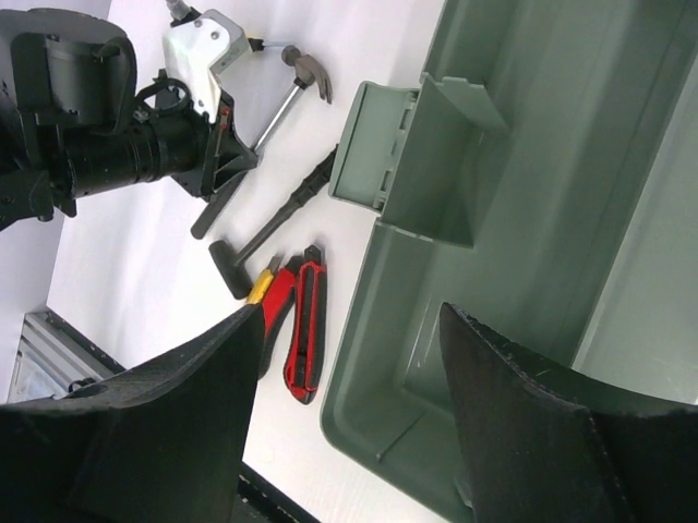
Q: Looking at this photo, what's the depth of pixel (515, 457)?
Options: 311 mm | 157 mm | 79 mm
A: 79 mm
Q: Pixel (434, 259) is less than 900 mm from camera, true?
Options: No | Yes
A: Yes
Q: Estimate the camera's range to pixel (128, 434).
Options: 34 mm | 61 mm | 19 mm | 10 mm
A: 61 mm
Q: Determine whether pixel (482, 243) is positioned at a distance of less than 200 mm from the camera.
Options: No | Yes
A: No
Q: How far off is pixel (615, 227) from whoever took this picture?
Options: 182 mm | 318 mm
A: 318 mm
